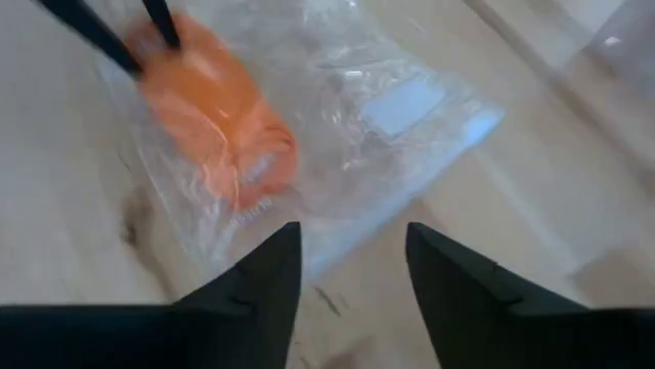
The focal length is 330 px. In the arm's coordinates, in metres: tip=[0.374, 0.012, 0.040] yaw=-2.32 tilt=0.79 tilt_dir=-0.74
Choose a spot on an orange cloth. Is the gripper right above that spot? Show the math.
Orange cloth: pixel (223, 124)
Going straight down, the gripper lands at: (350, 268)
Error right in the image ≈ -0.059 m
Error up in the image ≈ 0.062 m
Image right, in the arm's axes = (cos(yaw), sin(yaw)) = (cos(-2.32), sin(-2.32)) = (-0.681, -0.732)
Image up, in the arm's axes = (-sin(yaw), cos(yaw)) = (0.732, -0.681)
Move = error right * image right + error up * image up = -0.059 * (-0.681, -0.732) + 0.062 * (0.732, -0.681) = (0.086, 0.001) m
New position = tip + move = (0.374, 0.012) + (0.086, 0.001) = (0.460, 0.013) m
Length of the move = sqrt(0.086^2 + 0.001^2) = 0.086 m
Lined up (within 0.02 m)? 0.086 >= 0.02, so no
